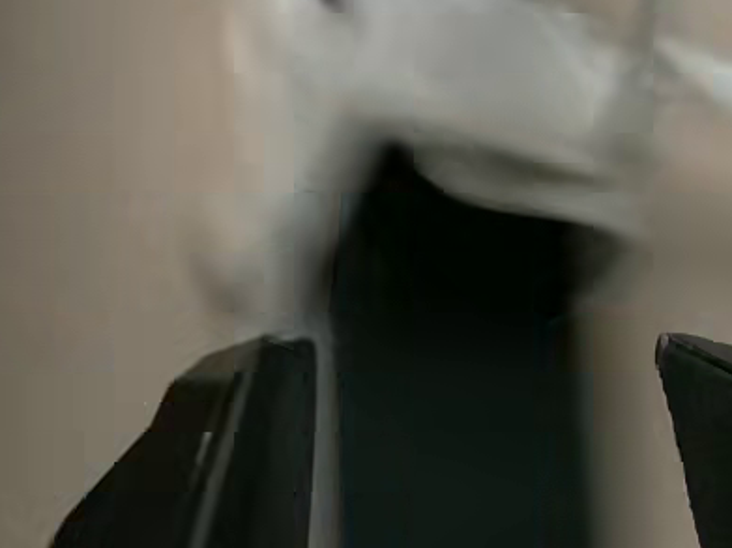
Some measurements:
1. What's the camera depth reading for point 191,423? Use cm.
6.9 centimetres.
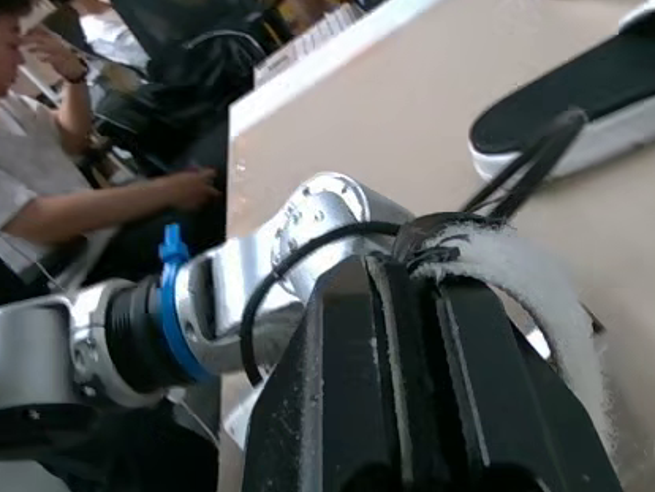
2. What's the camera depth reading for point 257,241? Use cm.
28.4 centimetres.
